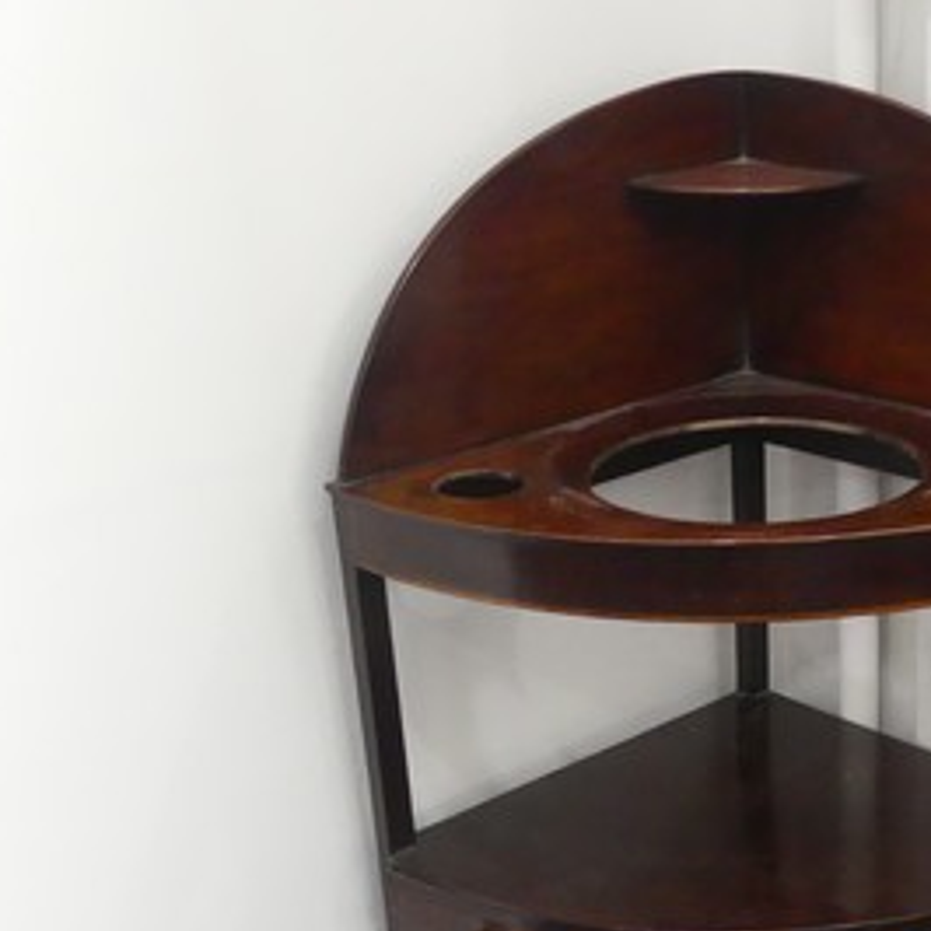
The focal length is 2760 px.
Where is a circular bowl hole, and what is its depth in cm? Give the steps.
Location: (782, 456)
Opposite edges: (589, 474), (918, 463)
Apparent size = √((918 - 589)² + (474 - 463)²) = 329 px
Real size ≈ 27.2 cm
Depth = focal length · real size / apparent size = 2760 · 27.2 / 329 = 228.2 cm
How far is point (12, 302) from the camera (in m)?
1.847
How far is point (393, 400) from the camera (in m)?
1.998
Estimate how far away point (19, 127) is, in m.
1.818
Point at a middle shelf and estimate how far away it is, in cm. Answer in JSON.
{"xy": [757, 890], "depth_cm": 205.1}
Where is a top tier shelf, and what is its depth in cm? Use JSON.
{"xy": [754, 565], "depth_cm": 181.1}
